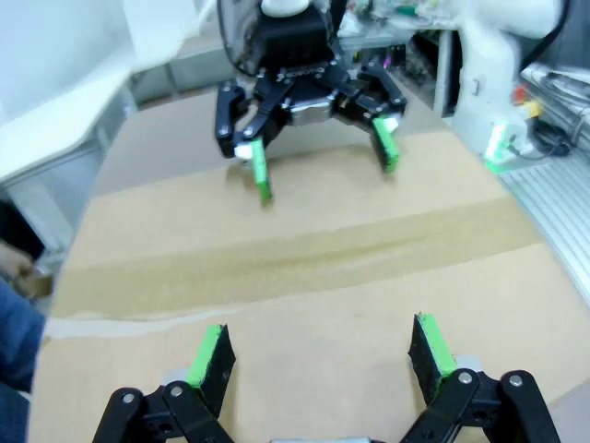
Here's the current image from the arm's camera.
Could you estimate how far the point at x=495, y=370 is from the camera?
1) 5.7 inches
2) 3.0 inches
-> 1
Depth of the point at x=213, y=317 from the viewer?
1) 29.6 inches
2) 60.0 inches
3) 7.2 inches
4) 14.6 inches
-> 3
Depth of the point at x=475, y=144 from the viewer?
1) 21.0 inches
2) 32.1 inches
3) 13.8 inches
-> 1
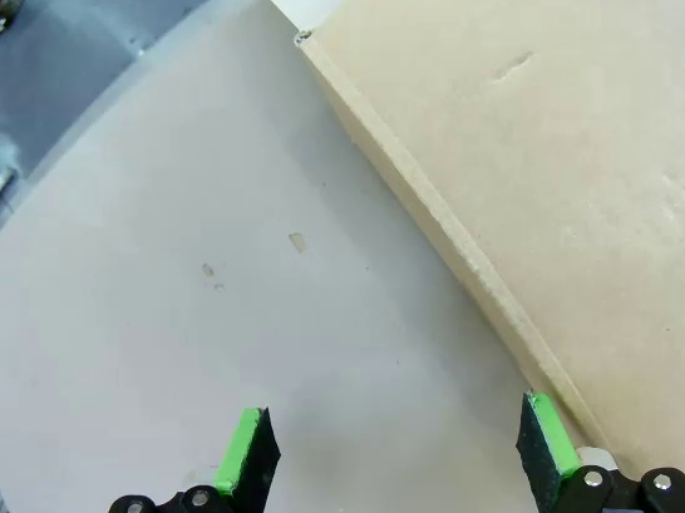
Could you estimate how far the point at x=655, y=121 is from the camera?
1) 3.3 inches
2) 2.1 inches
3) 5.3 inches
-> 3
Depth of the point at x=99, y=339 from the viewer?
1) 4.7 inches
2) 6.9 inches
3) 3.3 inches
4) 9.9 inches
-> 4
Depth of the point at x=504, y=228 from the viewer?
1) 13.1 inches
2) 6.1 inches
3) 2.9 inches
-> 2
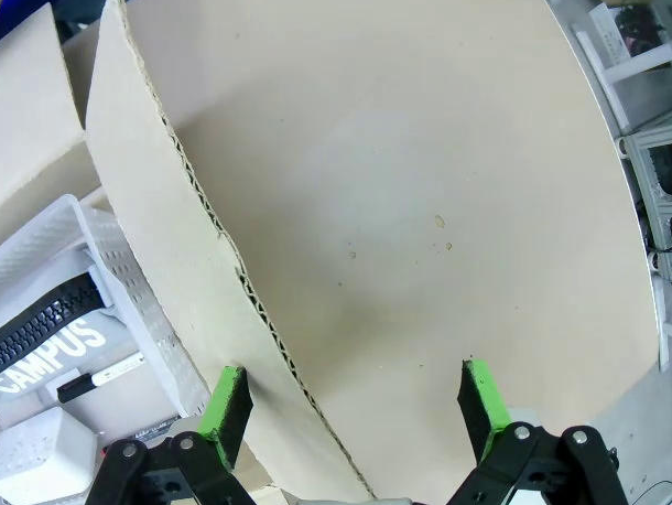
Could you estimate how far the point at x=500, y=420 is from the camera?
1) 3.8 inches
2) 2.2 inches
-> 1
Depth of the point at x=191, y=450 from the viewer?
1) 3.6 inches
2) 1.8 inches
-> 1
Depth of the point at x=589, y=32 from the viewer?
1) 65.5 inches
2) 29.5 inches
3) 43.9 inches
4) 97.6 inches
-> 3
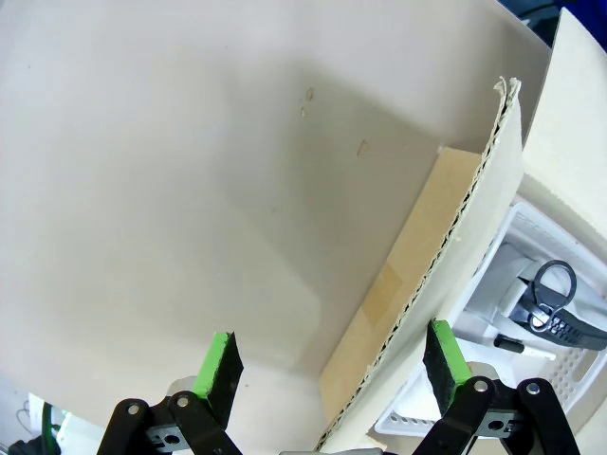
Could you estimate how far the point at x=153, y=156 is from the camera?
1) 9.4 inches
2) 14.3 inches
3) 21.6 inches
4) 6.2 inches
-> 1
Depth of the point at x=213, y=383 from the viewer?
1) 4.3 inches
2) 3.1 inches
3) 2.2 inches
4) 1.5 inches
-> 1
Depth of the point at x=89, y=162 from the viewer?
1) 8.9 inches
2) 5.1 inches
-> 1
